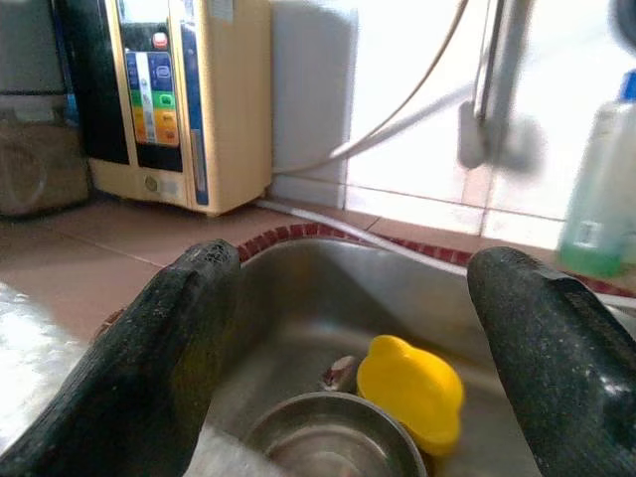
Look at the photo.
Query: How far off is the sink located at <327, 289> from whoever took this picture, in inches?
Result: 20.1 in
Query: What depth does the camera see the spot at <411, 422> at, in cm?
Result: 37.3 cm
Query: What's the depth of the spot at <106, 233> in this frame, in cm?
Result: 45.7 cm
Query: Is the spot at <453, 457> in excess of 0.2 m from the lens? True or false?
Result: true
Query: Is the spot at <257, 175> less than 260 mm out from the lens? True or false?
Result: false
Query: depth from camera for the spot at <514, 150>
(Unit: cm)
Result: 45.7 cm
